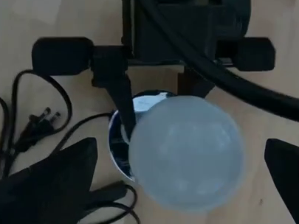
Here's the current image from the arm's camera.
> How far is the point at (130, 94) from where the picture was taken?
19.0 cm.
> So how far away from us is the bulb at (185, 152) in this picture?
12.1 cm.
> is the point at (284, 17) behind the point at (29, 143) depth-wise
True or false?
True.
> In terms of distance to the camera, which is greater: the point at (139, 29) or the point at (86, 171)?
The point at (139, 29).
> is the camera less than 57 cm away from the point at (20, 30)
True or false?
True.
